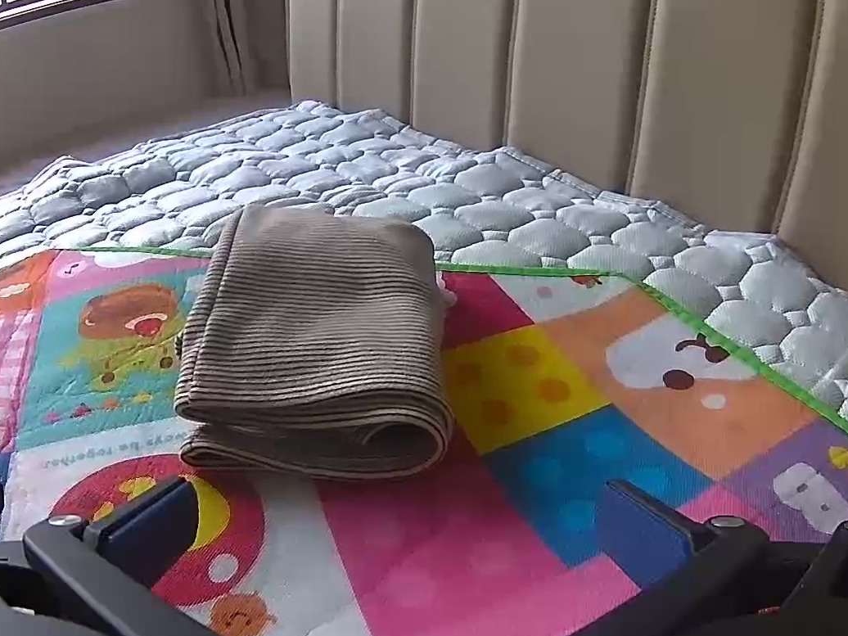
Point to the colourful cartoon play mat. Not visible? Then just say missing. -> (560, 439)
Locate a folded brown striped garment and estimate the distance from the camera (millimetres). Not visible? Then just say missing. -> (313, 348), 348 millimeters
